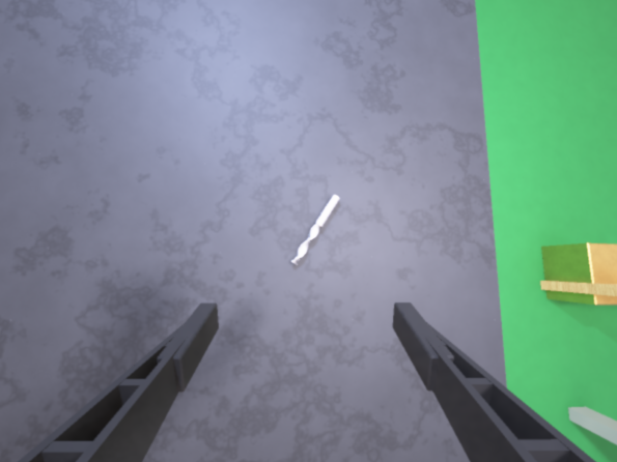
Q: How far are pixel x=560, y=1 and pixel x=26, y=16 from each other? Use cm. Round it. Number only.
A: 250
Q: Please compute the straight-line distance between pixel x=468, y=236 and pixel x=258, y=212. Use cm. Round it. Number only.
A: 26
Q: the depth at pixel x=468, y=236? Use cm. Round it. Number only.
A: 34
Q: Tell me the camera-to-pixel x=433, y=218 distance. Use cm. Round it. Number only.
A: 34
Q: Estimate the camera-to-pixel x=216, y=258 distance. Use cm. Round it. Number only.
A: 30
